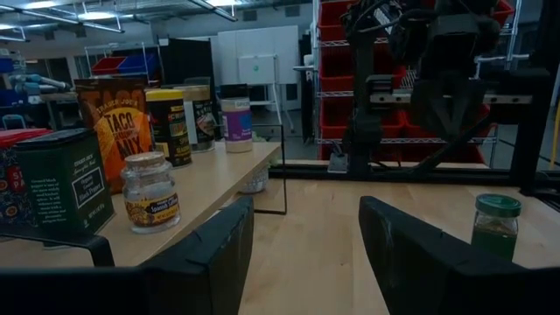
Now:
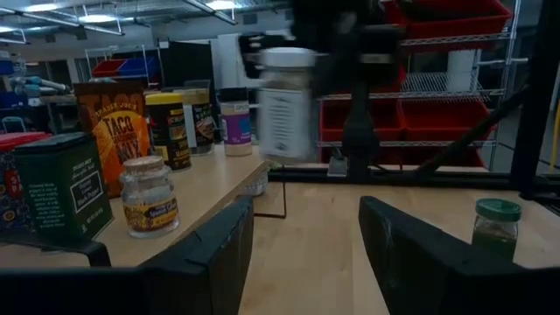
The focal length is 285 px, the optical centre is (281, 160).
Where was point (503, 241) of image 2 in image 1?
[504, 236]
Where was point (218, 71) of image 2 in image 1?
[218, 68]
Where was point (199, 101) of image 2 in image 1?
[200, 98]
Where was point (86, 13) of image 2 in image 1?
[85, 10]
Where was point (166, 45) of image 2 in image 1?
[166, 43]
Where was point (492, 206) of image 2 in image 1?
[492, 201]
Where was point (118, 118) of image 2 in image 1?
[119, 114]
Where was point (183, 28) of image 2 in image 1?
[183, 25]
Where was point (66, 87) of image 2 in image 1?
[66, 85]
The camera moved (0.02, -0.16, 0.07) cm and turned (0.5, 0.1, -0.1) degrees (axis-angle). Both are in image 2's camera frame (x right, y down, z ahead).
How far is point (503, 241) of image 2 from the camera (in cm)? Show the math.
Same point in image 1: (504, 236)
Lens distortion: small
With the camera's turn undone = (504, 236) rotated by (-0.5, -0.1, 0.1) degrees = (504, 239)
Shift in y = 239 − 241 = -2 px, too small to triangulate
Estimated depth ≈ 32.4 cm
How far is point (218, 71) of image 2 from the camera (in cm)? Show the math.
Same point in image 1: (218, 68)
Lens distortion: small
With the camera's turn undone = (218, 68) rotated by (-0.5, -0.1, 0.1) degrees = (218, 71)
Shift in x = 218 − 218 = 0 px, too small to triangulate
Estimated depth ≈ 504.9 cm
